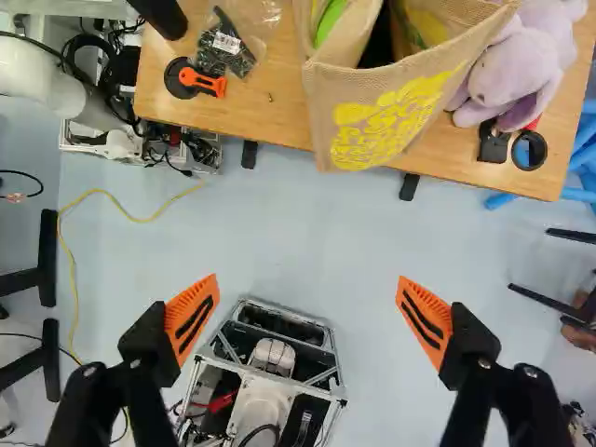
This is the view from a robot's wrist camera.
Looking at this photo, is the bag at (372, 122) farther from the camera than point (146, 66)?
no
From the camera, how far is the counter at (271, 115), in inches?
Estimated at 20.6 inches.
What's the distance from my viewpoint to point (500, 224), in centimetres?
Looks like 125.7 centimetres.
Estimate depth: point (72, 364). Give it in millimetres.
1382 millimetres or so.
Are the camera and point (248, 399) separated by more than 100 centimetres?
no
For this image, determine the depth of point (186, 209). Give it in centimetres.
Depth: 125.7 centimetres.
